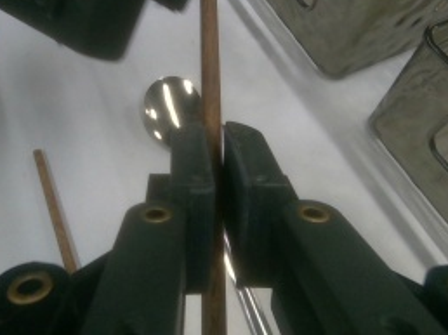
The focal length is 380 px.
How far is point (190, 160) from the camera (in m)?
0.08
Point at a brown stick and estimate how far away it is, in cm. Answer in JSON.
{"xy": [40, 158], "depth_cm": 22.8}
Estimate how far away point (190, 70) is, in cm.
25.7
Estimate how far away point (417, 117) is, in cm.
18.7
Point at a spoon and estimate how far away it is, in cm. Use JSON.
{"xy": [171, 110], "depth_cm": 23.0}
